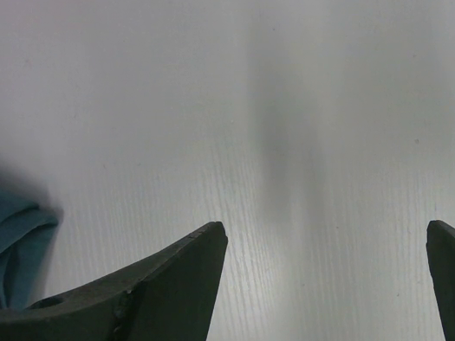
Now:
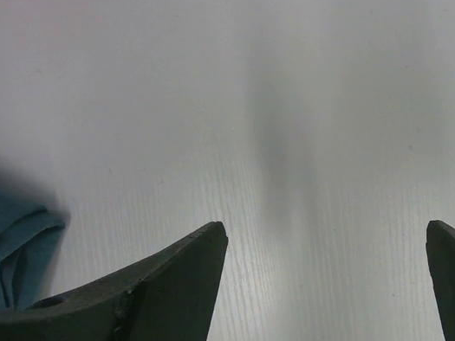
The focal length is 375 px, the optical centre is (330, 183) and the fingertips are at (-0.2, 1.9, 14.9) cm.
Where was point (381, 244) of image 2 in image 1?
[386, 242]
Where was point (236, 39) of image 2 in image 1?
[237, 27]
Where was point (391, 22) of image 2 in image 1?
[398, 8]
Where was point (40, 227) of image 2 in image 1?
[31, 224]
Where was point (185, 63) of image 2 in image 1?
[184, 54]
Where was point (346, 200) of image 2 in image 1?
[349, 197]
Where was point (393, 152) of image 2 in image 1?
[398, 147]
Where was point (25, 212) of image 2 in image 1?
[16, 209]
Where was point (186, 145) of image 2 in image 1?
[183, 140]
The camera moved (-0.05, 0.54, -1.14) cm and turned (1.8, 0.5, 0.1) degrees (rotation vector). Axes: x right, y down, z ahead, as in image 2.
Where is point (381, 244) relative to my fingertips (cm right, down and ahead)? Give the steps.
Match in image 1: (386, 242)
Lens distortion: small
With the camera's turn undone = (386, 242) rotated by (-1.8, -0.5, -0.1) degrees = (383, 254)
Shift in y = 254 - 244 = 10 px
Pixels from centre = 254 - 183 = 71 px
Depth = (focal length * move down - pixels from centre * move ahead) / shift = (375 * 0.54 - 71 * (-1.14)) / 10 = (202.5 - (-80.94)) / 10 = 283.44 / 10 = 28.3 cm
Right of the camera = (x - centre x) * depth / focal length = (381 - 330) * 28.3 / 375 = 3.8 cm
Down from the camera = (y - centre y) * depth / focal length = (244 - 183) * 28.3 / 375 = 4.6 cm
From the fingertips = (right, down, depth) - fingertips = (3.8, 4.6, 28.3) - (-0.2, 1.9, 14.9) = (4.0, 2.7, 13.4) cm
Between the fingers? no
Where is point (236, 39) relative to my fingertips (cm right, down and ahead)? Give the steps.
Match in image 1: (237, 27)
Lens distortion: small
With the camera's turn undone = (237, 27) rotated by (-1.8, -0.5, -0.1) degrees = (234, 40)
Shift in x = 234 - 236 = -2 px, too small to triangulate
Depth ≈ 25.8 cm
Right of the camera = (x - centre x) * depth / focal length = (236 - 330) * 25.8 / 375 = -6.5 cm
Down from the camera = (y - centre y) * depth / focal length = (39 - 183) * 25.8 / 375 = -9.9 cm
From the fingertips = (right, down, depth) - fingertips = (-6.5, -9.9, 25.8) - (-0.2, 1.9, 14.9) = (-6.3, -11.8, 10.9) cm
Between the fingers? no
